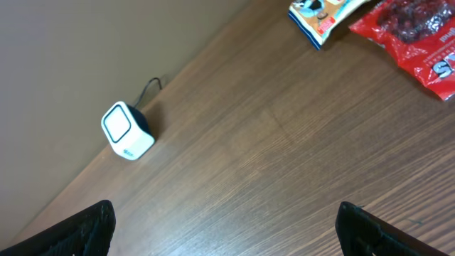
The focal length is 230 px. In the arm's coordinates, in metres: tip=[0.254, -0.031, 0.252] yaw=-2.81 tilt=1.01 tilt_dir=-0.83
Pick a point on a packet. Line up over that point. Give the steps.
Packet: pixel (409, 25)
Where the gripper would land: (334, 232)
Error right in the image ≈ 0.150 m
Error up in the image ≈ 0.253 m
Image right, in the arm's axes = (cos(yaw), sin(yaw)) = (cos(-2.81), sin(-2.81)) = (-0.946, -0.326)
Image up, in the arm's axes = (-sin(yaw), cos(yaw)) = (0.326, -0.946)
Move = error right × image right + error up × image up = 0.150 × (-0.946, -0.326) + 0.253 × (0.326, -0.946) = (-0.059, -0.288) m
New position = tip + move = (0.254, -0.031) + (-0.059, -0.288) = (0.195, -0.319) m
Length of the move = √((-0.059)² + (-0.288)²) = 0.294 m
Lined up already (within 0.02 m)? 0.294 ≥ 0.02, so no
